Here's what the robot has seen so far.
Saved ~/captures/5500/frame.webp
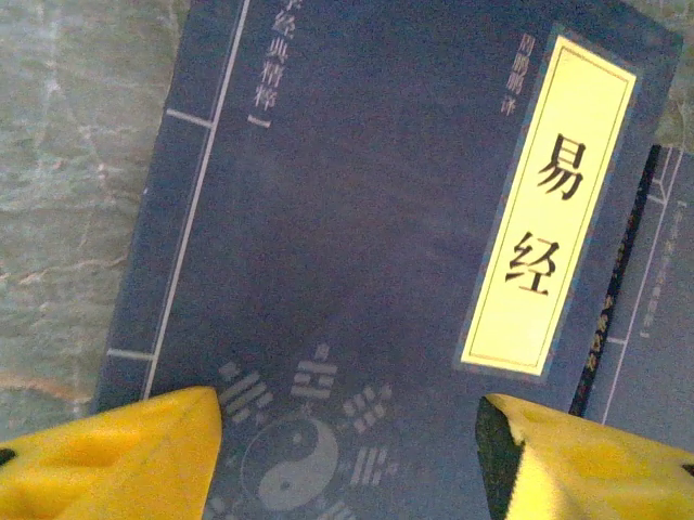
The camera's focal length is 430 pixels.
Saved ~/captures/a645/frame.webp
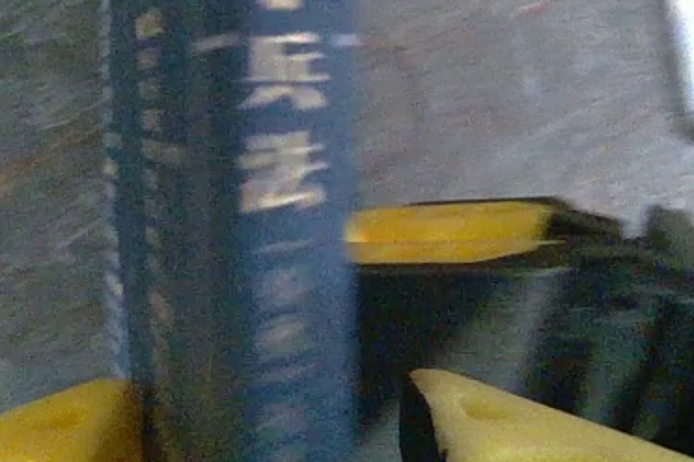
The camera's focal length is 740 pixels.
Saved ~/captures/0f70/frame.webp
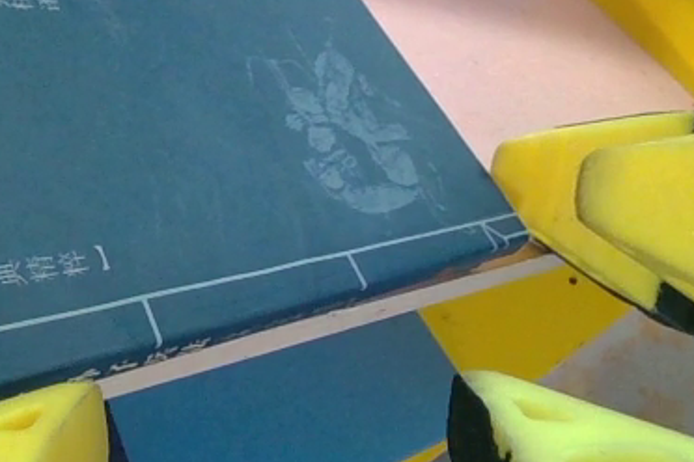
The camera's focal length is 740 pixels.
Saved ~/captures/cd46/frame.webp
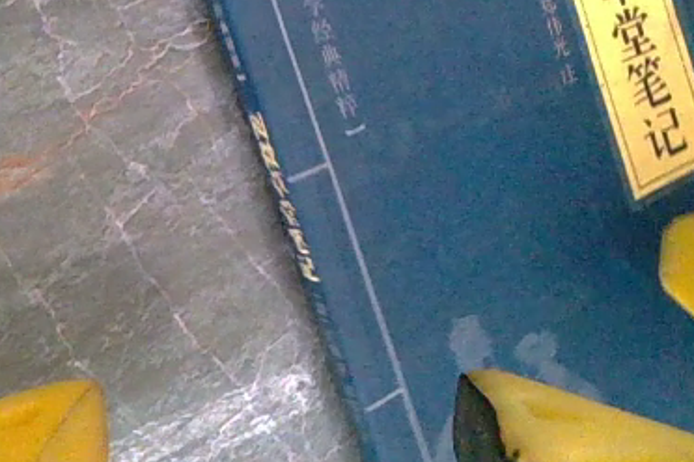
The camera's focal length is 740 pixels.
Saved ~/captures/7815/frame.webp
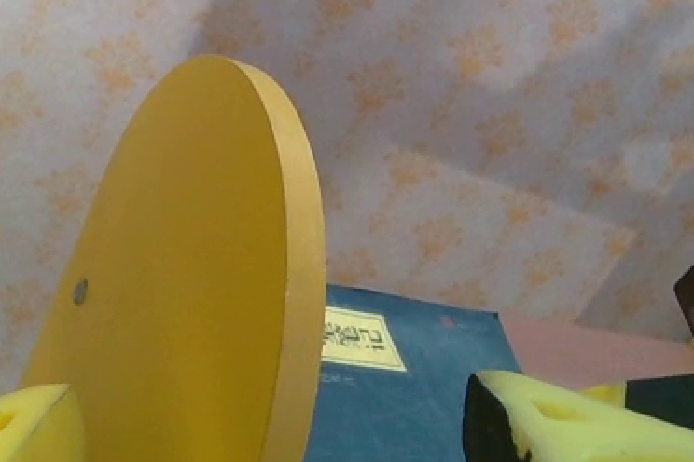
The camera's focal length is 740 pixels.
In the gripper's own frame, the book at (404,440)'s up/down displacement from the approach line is 5.8 inches down.
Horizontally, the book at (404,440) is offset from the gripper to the right.
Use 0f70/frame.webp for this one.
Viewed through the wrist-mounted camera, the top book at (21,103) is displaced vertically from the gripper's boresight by 0.9 inches up.
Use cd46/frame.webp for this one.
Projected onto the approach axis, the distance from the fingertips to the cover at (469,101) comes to 3.1 inches.
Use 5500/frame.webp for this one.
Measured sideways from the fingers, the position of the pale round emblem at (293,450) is 0.5 inches to the left.
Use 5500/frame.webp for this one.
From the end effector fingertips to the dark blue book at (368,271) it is 1.3 inches.
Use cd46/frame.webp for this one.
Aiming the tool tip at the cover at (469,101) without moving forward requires 1.6 inches to the right and 0.4 inches up.
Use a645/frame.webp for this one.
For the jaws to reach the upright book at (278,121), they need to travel 0.0 inches to the left, 1.9 inches up and 0.6 inches back.
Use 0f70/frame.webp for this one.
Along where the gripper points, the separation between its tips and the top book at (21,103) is 1.8 inches.
